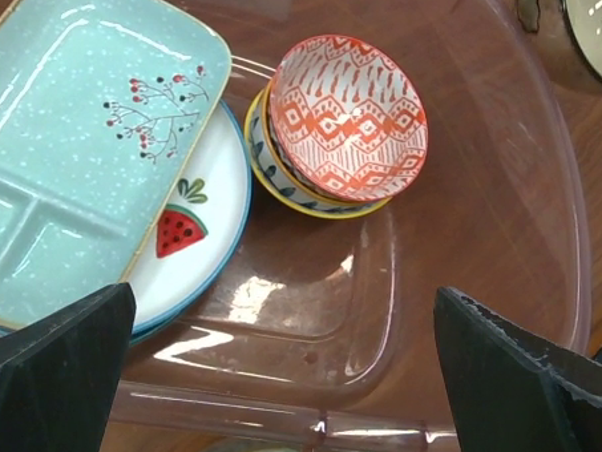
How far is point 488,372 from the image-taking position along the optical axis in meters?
0.104

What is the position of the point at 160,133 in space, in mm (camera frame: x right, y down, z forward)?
(-90, -59, 330)

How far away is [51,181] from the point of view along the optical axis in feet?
1.003

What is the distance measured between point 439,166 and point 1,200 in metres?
0.315

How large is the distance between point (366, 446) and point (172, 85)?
0.252 metres

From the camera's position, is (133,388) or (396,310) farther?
(396,310)

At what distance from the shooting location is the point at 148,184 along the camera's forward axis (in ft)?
1.039

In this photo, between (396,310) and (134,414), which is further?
(396,310)

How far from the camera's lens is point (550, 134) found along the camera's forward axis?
29.6 centimetres

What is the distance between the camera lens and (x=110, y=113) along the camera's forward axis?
0.327 m

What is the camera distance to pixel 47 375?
0.101 metres

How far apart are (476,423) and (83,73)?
311 mm

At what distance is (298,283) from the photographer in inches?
15.20

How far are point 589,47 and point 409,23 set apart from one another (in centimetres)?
12.4

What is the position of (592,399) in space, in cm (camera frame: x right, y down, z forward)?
(4.0, 2.4, 7.0)

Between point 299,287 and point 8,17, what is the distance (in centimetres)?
25.5

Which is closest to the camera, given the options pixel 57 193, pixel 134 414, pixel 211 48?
pixel 134 414

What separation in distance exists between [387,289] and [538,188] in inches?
5.74

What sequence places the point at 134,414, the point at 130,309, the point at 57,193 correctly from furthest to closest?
1. the point at 57,193
2. the point at 134,414
3. the point at 130,309

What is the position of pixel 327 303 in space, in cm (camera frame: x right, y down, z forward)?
(2.0, 5.8, 38.7)

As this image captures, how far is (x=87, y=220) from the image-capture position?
30.3 cm

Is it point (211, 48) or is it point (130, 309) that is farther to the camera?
point (211, 48)

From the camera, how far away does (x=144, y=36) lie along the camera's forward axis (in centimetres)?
34.0
